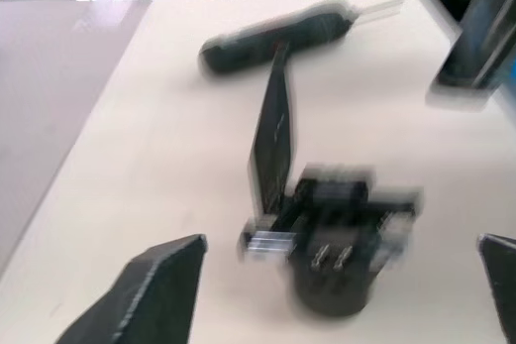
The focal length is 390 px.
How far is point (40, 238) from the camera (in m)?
0.260
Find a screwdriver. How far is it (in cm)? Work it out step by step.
Position in the image: (325, 23)
Edges: (297, 14), (307, 48)
Size in the image = √((307 − 297)² + (48 − 14)²) = 35 px
Actual size ≈ 3.8 cm
Distance from the camera = focal length × actual size / size in the image = 390 × 3.8 / 35 = 42.3 cm
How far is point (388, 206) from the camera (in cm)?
17.4
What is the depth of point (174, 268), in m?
0.079
